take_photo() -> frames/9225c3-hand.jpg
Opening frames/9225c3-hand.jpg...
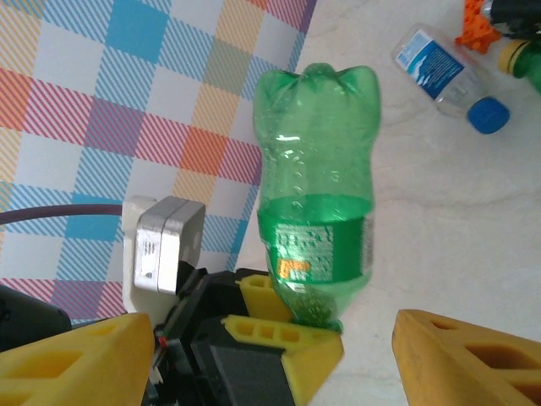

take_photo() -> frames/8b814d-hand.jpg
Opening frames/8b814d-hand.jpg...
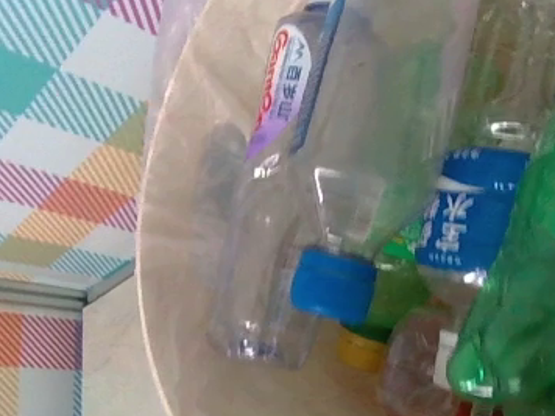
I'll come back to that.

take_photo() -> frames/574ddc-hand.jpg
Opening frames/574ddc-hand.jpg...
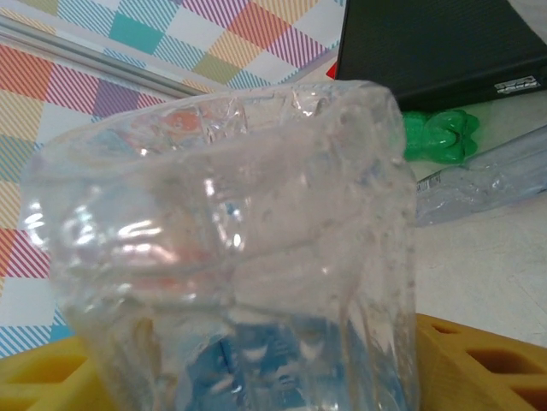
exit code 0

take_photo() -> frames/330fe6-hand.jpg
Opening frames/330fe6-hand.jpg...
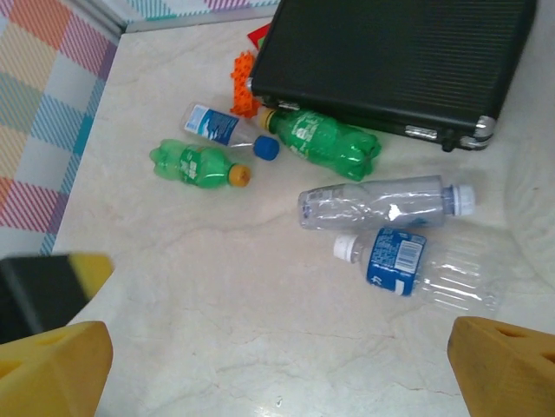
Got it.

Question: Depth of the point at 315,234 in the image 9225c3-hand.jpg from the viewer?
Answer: I'd say 153 mm.

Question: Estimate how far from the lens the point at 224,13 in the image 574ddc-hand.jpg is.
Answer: I'd say 582 mm.

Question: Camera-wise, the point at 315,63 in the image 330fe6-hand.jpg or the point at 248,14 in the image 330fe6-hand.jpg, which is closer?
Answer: That's the point at 315,63 in the image 330fe6-hand.jpg.

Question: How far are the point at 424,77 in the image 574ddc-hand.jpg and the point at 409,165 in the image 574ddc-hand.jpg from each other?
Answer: I get 109 mm.

